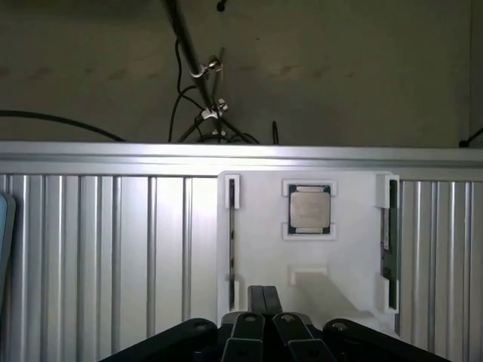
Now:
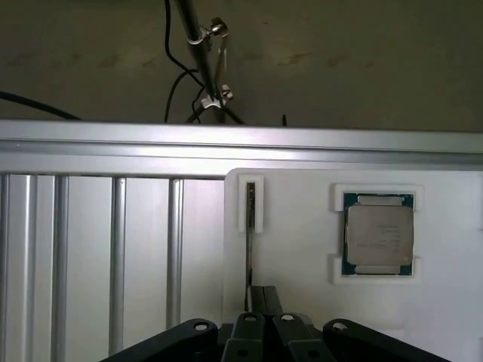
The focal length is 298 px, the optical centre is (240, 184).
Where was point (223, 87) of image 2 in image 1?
[220, 100]
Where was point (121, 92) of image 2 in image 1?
[129, 102]
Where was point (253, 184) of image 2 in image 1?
[233, 180]
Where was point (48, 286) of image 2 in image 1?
[109, 244]
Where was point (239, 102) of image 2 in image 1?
[234, 108]
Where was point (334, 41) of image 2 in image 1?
[319, 54]
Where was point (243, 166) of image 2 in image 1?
[228, 169]
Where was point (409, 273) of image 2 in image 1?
[328, 232]
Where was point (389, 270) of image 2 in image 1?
[316, 230]
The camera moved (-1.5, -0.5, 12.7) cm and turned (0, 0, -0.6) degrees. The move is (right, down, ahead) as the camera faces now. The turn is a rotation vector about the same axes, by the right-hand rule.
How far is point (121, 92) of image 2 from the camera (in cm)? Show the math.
Same point in image 1: (129, 102)
Lens distortion: small
Without the rotation = (129, 102) rotated by (0, 0, 0.6) degrees = (130, 101)
Shift in x = 130 - 121 = 9 px, too small to triangulate
Depth ≈ 104.4 cm
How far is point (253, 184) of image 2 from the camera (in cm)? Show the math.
Same point in image 1: (233, 180)
Lens distortion: small
Without the rotation = (233, 180) rotated by (0, 0, 0.6) degrees = (233, 180)
Shift in x = 233 - 253 = -20 px
Pixels from centre = 233 - 240 = -7 px
Depth = (focal length × move right - pixels from centre × move ahead) / shift = (298 × (-1.5) - (-7) × 12.7) / (-20) = (-447 - (-88.9)) / (-20) = -358.1 / (-20) = 17.9 cm
